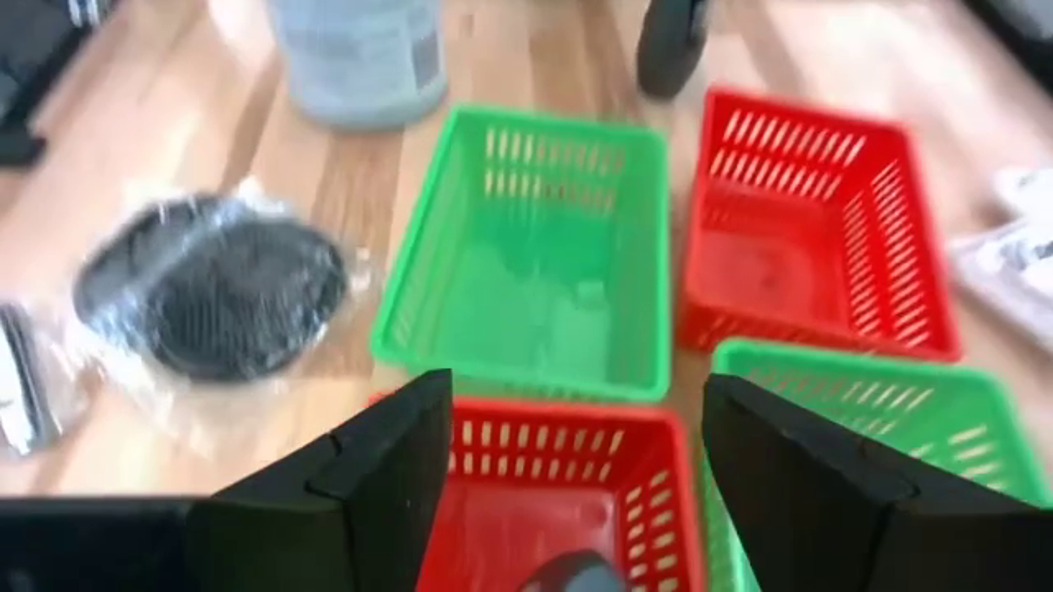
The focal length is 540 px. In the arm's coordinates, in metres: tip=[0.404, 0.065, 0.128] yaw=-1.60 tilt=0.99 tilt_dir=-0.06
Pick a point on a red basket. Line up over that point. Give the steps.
Red basket: pixel (813, 268)
Where the gripper would land: (537, 536)
Gap right in the image ~ 0.161 m
Gap up in the image ~ 0.144 m
Image right, in the arm's axes = (cos(yaw), sin(yaw)) = (cos(-1.60), sin(-1.60)) = (-0.029, -1.000)
Image up, in the arm's axes = (-sin(yaw), cos(yaw)) = (1.000, -0.029)
Move = gap right * image right + gap up * image up = 0.161 * (-0.029, -1.000) + 0.144 * (1.000, -0.029) = (0.139, -0.165) m
Goal = tip + move = (0.404, 0.065) + (0.139, -0.165) = (0.543, -0.100) m
Distance to move = sqrt(0.139**2 + (-0.165)**2) = 0.216 m
Lined up to begin with (within 0.02 m)? 0.216 >= 0.02, so no
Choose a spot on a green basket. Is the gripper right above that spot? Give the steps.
Green basket: pixel (524, 305)
Where the gripper would land: (537, 536)
Gap right in the image ~ -0.006 m
Gap up in the image ~ 0.113 m
Image right, in the arm's axes = (cos(yaw), sin(yaw)) = (cos(-1.60), sin(-1.60)) = (-0.029, -1.000)
Image up, in the arm's axes = (-sin(yaw), cos(yaw)) = (1.000, -0.029)
Move = gap right * image right + gap up * image up = -0.006 * (-0.029, -1.000) + 0.113 * (1.000, -0.029) = (0.113, 0.003) m
Goal = tip + move = (0.404, 0.065) + (0.113, 0.003) = (0.517, 0.068) m
Distance to move = sqrt(0.113**2 + 0.003**2) = 0.113 m
Lined up (within 0.02 m)? 0.113 >= 0.02, so no
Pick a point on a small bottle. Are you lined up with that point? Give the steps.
Small bottle: pixel (359, 46)
Where the gripper would land: (537, 536)
Gap right in the image ~ -0.103 m
Gap up in the image ~ 0.245 m
Image right, in the arm's axes = (cos(yaw), sin(yaw)) = (cos(-1.60), sin(-1.60)) = (-0.029, -1.000)
Image up, in the arm's axes = (-sin(yaw), cos(yaw)) = (1.000, -0.029)
Move = gap right * image right + gap up * image up = -0.103 * (-0.029, -1.000) + 0.245 * (1.000, -0.029) = (0.248, 0.096) m
Goal = tip + move = (0.404, 0.065) + (0.248, 0.096) = (0.652, 0.161) m
Distance to move = sqrt(0.248**2 + 0.096**2) = 0.266 m
Lined up (within 0.02 m)? 0.266 >= 0.02, so no
